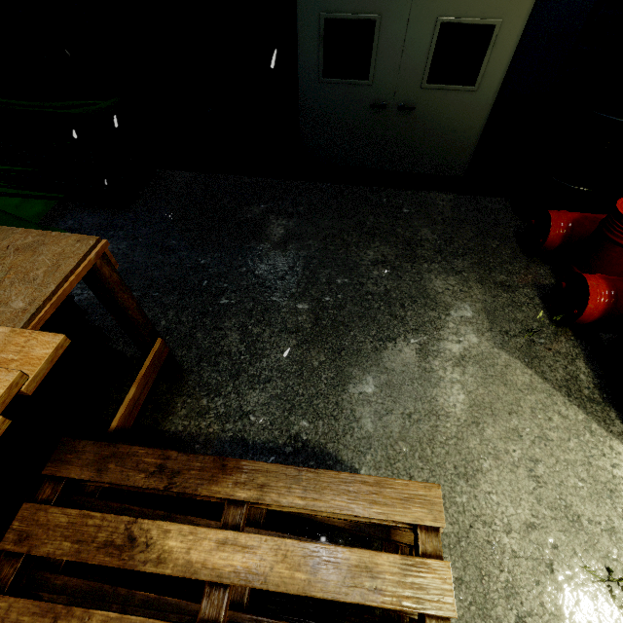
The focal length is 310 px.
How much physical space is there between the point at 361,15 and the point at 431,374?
4759 mm

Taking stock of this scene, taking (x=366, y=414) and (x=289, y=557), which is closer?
(x=289, y=557)

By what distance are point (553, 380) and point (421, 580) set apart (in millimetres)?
2915

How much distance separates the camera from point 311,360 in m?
3.40

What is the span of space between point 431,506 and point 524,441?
2043 millimetres

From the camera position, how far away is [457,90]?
4.67m

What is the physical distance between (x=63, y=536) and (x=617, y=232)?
205 inches

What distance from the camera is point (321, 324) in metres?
3.70

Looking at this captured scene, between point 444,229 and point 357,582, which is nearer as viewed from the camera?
point 357,582

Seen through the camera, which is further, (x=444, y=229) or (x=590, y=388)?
(x=444, y=229)

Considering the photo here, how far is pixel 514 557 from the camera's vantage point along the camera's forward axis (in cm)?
237

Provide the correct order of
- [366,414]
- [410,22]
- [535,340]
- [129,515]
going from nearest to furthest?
[129,515] < [366,414] < [535,340] < [410,22]

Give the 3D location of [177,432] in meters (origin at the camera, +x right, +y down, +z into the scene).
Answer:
(-1.25, 1.13, 2.92)

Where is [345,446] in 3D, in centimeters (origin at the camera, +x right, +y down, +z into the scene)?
(31, 123, 285)

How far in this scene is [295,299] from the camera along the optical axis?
3.94m

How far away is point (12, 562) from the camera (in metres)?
1.34

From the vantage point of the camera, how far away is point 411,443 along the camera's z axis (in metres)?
2.87

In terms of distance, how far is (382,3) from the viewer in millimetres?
4070

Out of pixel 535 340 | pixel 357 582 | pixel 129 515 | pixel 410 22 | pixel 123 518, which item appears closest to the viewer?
pixel 357 582

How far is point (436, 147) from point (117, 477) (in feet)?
20.0

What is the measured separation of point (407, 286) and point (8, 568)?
13.2 ft

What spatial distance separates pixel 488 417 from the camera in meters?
3.03

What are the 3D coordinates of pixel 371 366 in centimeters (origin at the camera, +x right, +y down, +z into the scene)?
(65, 59, 336)
